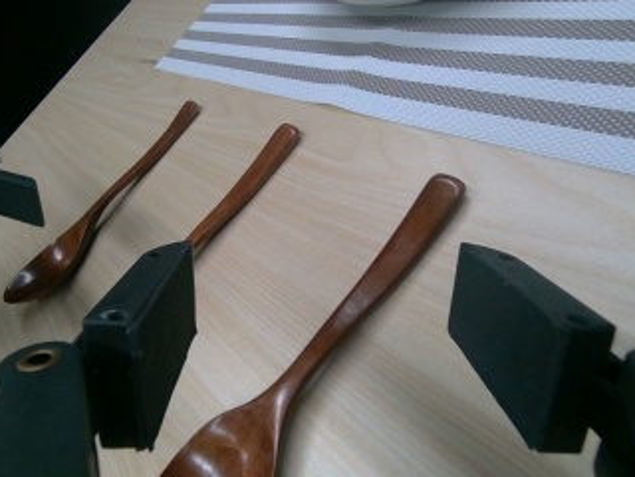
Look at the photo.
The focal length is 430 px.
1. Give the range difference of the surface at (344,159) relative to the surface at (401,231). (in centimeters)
Approximately 4.3 cm
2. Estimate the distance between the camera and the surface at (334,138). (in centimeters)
Approximately 22.9 cm
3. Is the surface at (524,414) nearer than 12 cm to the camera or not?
Yep
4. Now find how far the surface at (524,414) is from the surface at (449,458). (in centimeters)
Approximately 6.8 cm
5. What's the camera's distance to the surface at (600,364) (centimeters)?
Approximately 6.9 cm
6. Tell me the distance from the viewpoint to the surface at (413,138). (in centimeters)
Approximately 20.5 cm
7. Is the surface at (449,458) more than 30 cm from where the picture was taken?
Nope
